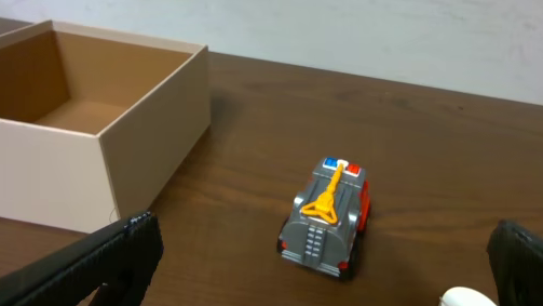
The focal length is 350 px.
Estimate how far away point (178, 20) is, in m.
0.601
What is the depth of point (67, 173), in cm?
24.6
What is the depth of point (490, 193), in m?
0.385
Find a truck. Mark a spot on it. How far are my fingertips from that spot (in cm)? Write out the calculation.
Where the fingertips would meet: pixel (321, 244), depth ≈ 9.5 cm
Truck: pixel (326, 224), depth ≈ 23.8 cm
Forward = object depth - fingertip depth = 23.8 - 9.5 = 14.3 cm
Right of the fingertips ≈ 0.3 cm
Down from the fingertips ≈ 3.9 cm
Total distance = √(forward² + right² + down²) = √(14.3² + 0.3² + 3.9²) = 14.8 cm
